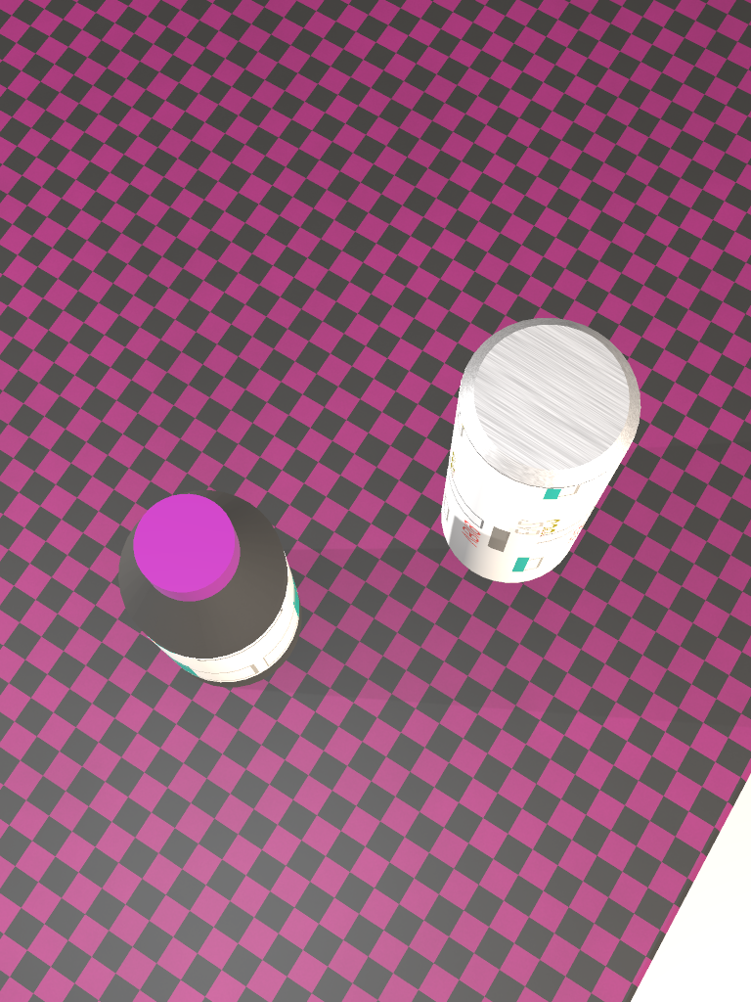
As for the can seen at (535, 445) and the spot at pixel (504, 565), the farther away is the spot at pixel (504, 565).
Of the spot at pixel (478, 338) and the bottle seen at (211, 587), the shallower in depth is the bottle seen at (211, 587).
The range from the camera to the spot at pixel (397, 840) is 18 inches.
The spot at pixel (633, 30) lies at roughly 22 inches from the camera.
